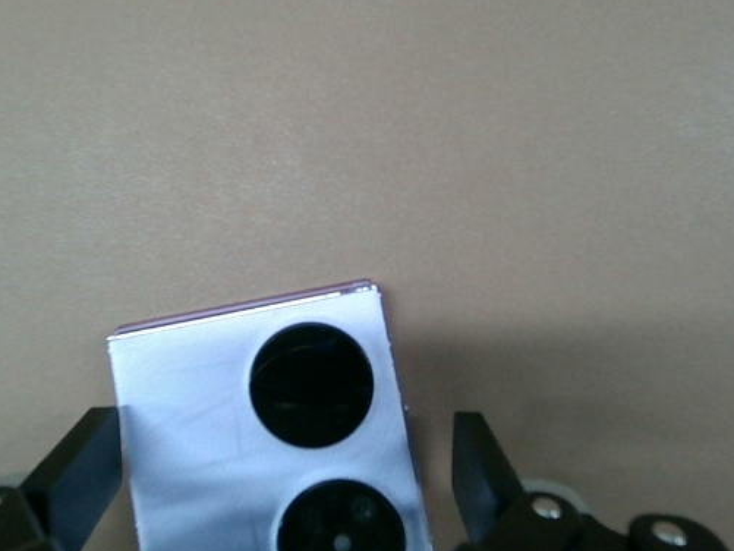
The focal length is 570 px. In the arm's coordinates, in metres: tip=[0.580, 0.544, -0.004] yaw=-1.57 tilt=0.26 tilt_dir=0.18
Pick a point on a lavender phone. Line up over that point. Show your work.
Lavender phone: pixel (274, 415)
Spot straight below the gripper: (291, 425)
Error right in the picture ≈ -0.002 m
Error up in the picture ≈ 0.007 m
Picture right, in the arm's axes = (cos(yaw), sin(yaw)) = (cos(-1.57), sin(-1.57)) = (0.001, -1.000)
Picture up, in the arm's axes = (-sin(yaw), cos(yaw)) = (1.000, 0.001)
Move = error right · picture right + error up · picture up = -0.002 · (0.001, -1.000) + 0.007 · (1.000, 0.001) = (0.007, 0.002) m
New position = tip + move = (0.580, 0.544) + (0.007, 0.002) = (0.587, 0.546) m
Distance to move = √(0.007² + 0.002²) = 0.007 m
Lined up to begin with (within 0.02 m)? 0.007 < 0.02, so yes
